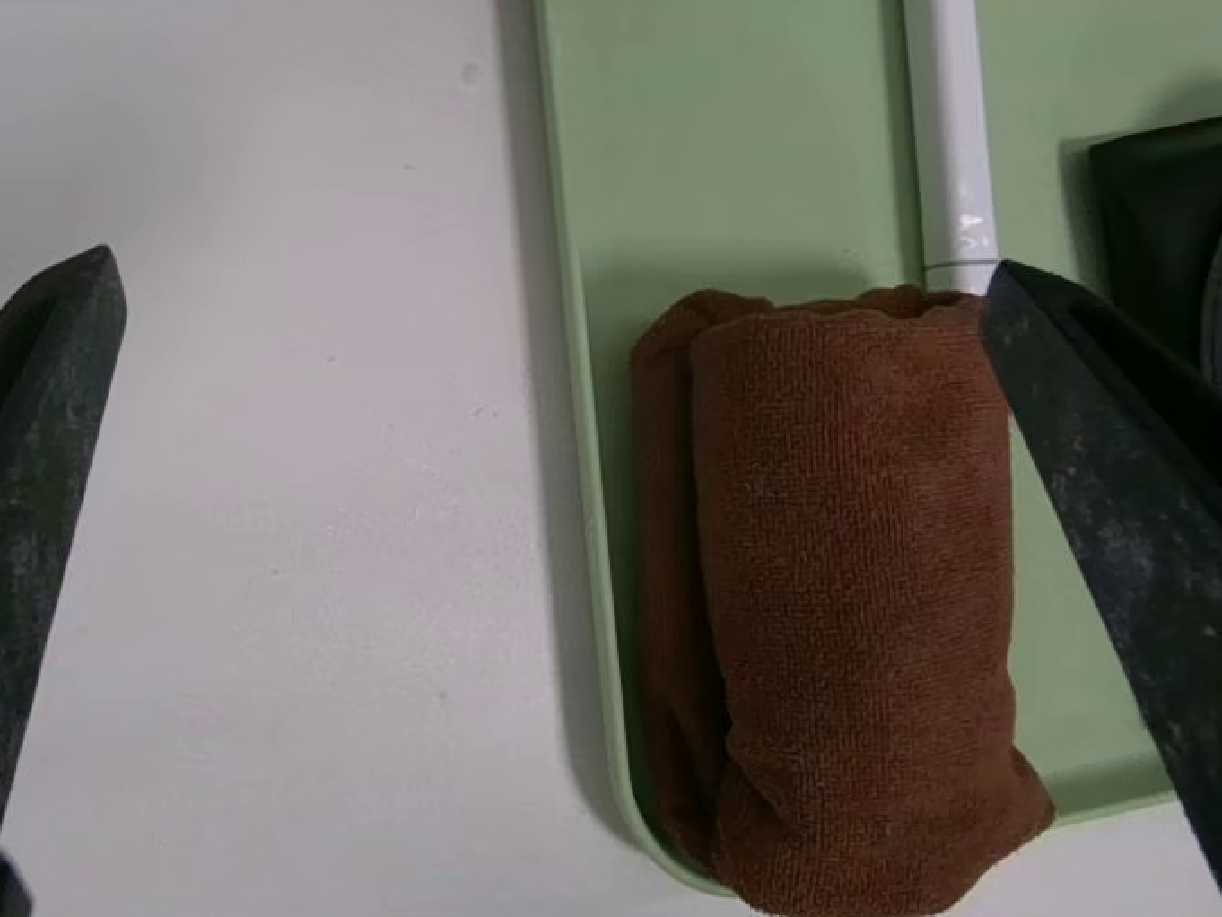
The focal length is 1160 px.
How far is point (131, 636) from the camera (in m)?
0.251
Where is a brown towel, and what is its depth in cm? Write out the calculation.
Location: (847, 785)
Edge pixels: (639, 623), (1010, 581)
Size in the image = √((1010 - 639)² + (623 - 581)²) = 373 px
Actual size ≈ 7.9 cm
Distance = focal length · actual size / size in the image = 1160 · 7.9 / 373 = 24.6 cm
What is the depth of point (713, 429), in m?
0.247
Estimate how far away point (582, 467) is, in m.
0.273
